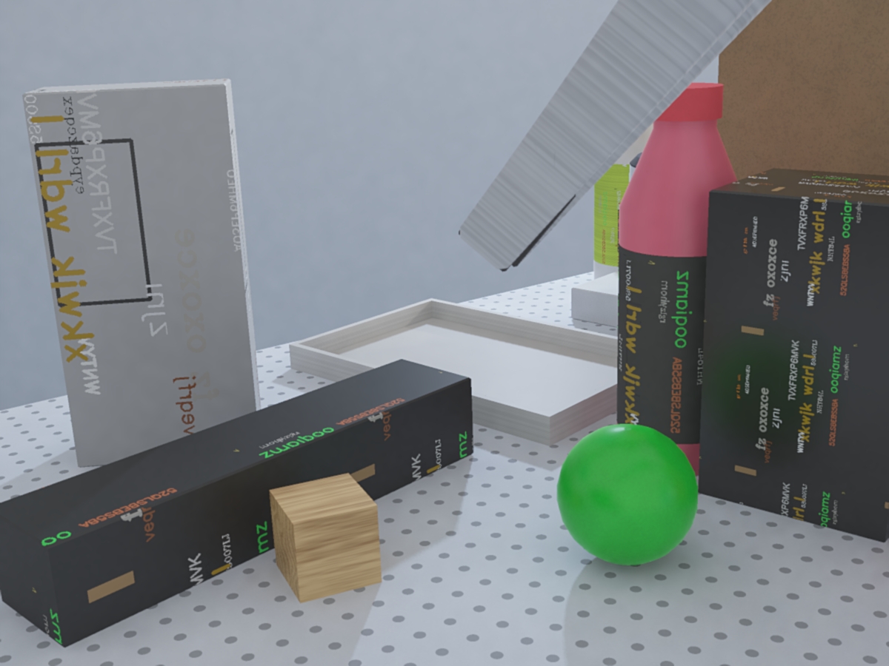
### How far away from the viewer does the bottle at pixel (668, 268) sit, in centimetres? Return JSON.
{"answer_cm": 44}

### How far back from the lens is the box at pixel (144, 260), in centimetres? Return JSON.
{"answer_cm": 47}

### Tell me the distance from the viewpoint to the ball at pixel (627, 494). [centimetres] Return JSON.
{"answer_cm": 37}

### Looking at this photo, would you say the spot at (437, 281) is nearer to the camera than the spot at (784, 105)? Return JSON.
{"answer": false}

### What distance is the spot at (725, 123) from the camera at, in centimetres? Return JSON.
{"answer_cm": 53}

